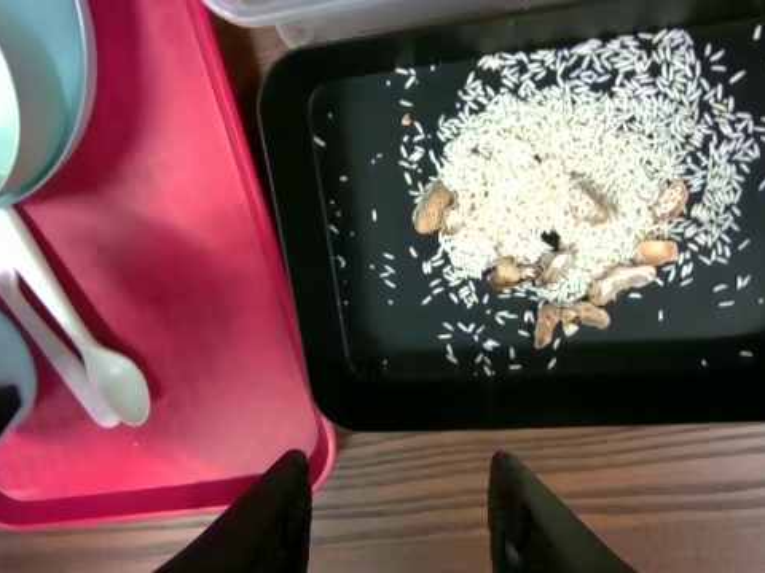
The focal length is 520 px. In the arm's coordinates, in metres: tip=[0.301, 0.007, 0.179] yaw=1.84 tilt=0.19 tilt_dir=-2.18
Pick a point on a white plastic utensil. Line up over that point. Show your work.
White plastic utensil: at (113, 374)
Where the gripper would land: (443, 255)
Gap right in the picture ≈ -0.199 m
Gap up in the picture ≈ -0.082 m
Picture right, in the arm's axes = (cos(yaw), sin(yaw)) = (cos(1.84), sin(1.84)) = (-0.266, 0.964)
Picture up, in the arm's axes = (-sin(yaw), cos(yaw)) = (-0.964, -0.266)
Move = gap right × picture right + gap up × picture up = -0.199 × (-0.266, 0.964) + (-0.082) × (-0.964, -0.266) = (0.132, -0.170) m
Target = tip + move = (0.301, 0.007) + (0.132, -0.170) = (0.433, -0.163) m
Length of the move = √(0.132² + (-0.170)²) = 0.215 m
Lined up before the move (within 0.02 m)? 0.215 ≥ 0.02, so no
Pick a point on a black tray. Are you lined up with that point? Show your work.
Black tray: at (628, 379)
Where the gripper would land: (443, 255)
Gap right in the picture ≈ 0.101 m
Gap up in the picture ≈ -0.063 m
Picture right, in the arm's axes = (cos(yaw), sin(yaw)) = (cos(1.84), sin(1.84)) = (-0.266, 0.964)
Picture up, in the arm's axes = (-sin(yaw), cos(yaw)) = (-0.964, -0.266)
Move = gap right × picture right + gap up × picture up = 0.101 × (-0.266, 0.964) + (-0.063) × (-0.964, -0.266) = (0.034, 0.114) m
Target = tip + move = (0.301, 0.007) + (0.034, 0.114) = (0.335, 0.121) m
Length of the move = √(0.034² + 0.114²) = 0.119 m
Lined up (within 0.02 m)? 0.119 ≥ 0.02, so no
